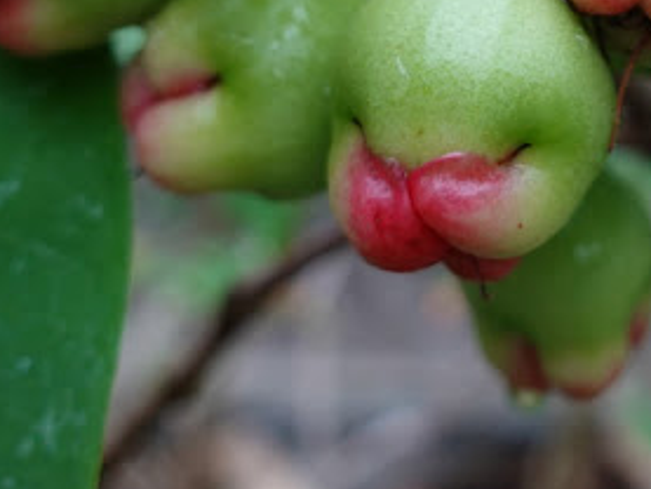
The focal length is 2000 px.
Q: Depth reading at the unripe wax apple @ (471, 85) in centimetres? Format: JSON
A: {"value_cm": 18.9}
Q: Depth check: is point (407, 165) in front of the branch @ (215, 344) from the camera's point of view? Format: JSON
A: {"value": true}
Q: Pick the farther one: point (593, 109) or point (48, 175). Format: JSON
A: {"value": "point (48, 175)"}
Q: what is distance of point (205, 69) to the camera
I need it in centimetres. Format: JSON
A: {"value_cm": 21.1}
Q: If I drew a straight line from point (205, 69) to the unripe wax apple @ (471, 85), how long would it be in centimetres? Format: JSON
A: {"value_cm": 3.6}
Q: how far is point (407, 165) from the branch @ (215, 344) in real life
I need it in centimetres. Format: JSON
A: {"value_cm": 13.3}
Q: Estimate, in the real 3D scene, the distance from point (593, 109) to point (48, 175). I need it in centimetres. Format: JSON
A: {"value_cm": 7.0}
